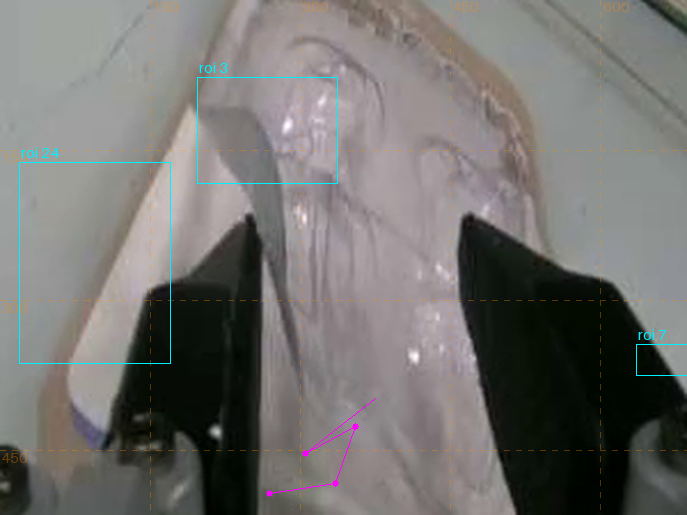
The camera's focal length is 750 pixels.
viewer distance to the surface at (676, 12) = 0.46 m
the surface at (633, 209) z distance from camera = 0.26 m
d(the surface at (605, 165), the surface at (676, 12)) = 0.23 m
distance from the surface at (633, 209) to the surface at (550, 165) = 0.03 m
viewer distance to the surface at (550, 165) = 0.25 m
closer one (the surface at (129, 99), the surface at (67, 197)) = the surface at (67, 197)
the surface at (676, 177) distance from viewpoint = 0.29 m
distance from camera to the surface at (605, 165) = 0.27 m
